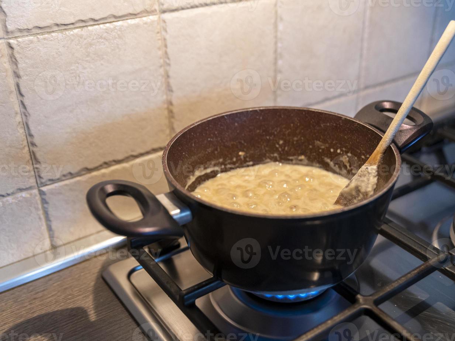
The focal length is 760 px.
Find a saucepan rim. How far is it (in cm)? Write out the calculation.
Position in the image: (279, 216)
Edges: (164, 164), (398, 174)
Apparent span = sqrt((398 - 164)^2 + (174 - 164)^2) = 234 px
Actual span ≈ 22.2 cm
Depth = focal length * actual span / apparent span = 760 * 22.2 / 234 = 72.1 cm
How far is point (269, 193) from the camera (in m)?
0.897
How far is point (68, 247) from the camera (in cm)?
89.3
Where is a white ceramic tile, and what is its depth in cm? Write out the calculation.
Position in the image: (93, 94)
Edges: (35, 163), (157, 18)
Apparent span = sqrt((157 - 35)^2 + (163 - 18)^2) = 189 px
Actual span ≈ 21.1 cm
Depth = focal length * actual span / apparent span = 760 * 21.1 / 189 = 84.8 cm
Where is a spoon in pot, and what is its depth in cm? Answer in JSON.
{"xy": [372, 164], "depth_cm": 83.3}
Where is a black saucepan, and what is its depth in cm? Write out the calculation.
Position in the image: (261, 234)
Edges: (103, 223), (429, 131)
Apparent span = sqrt((429 - 103)^2 + (223 - 131)^2) = 339 px
Actual span ≈ 33.1 cm
Depth = focal length * actual span / apparent span = 760 * 33.1 / 339 = 74.2 cm
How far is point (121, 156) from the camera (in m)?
0.898
